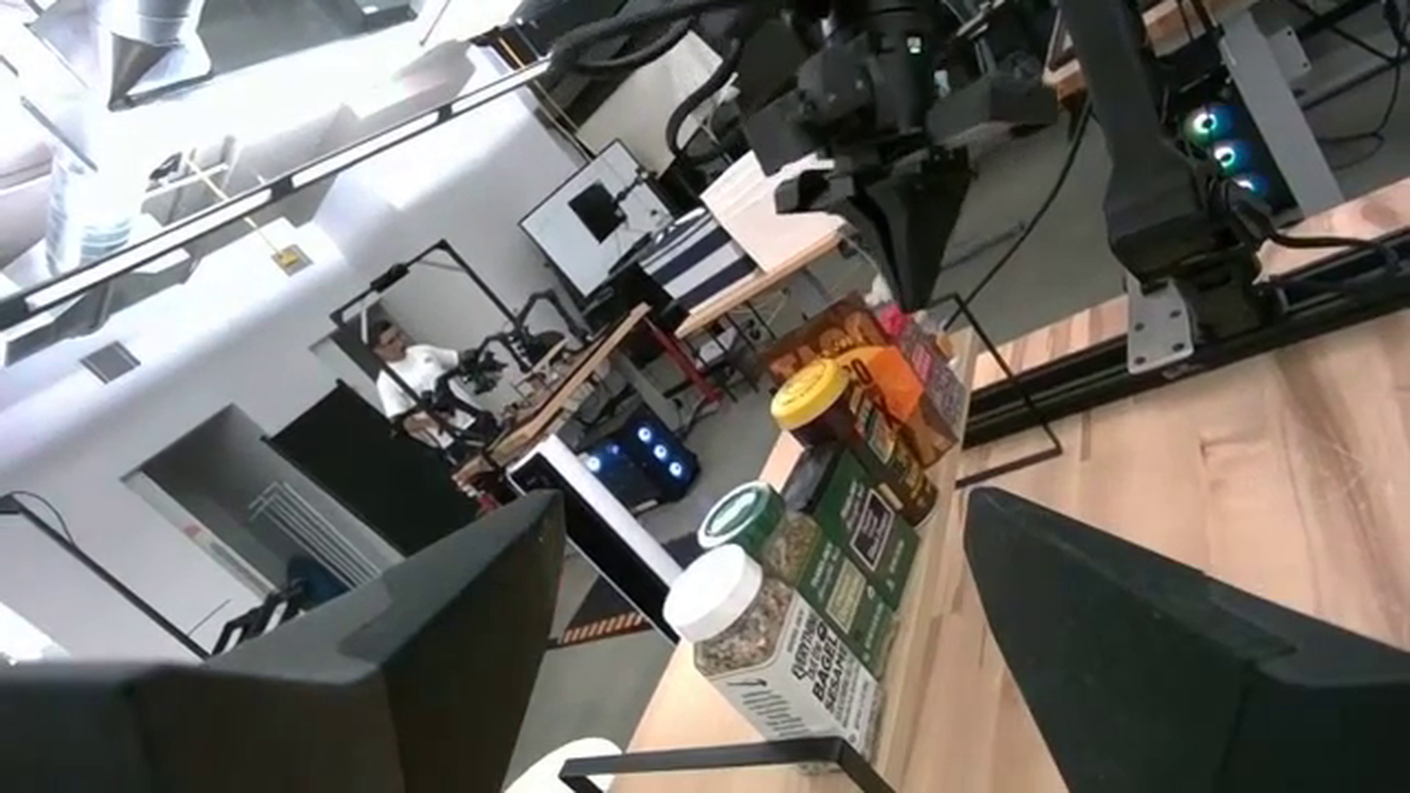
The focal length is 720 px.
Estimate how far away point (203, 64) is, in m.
2.700
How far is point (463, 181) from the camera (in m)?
4.804
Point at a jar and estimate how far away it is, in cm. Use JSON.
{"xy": [825, 408], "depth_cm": 39.6}
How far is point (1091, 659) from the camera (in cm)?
7.8
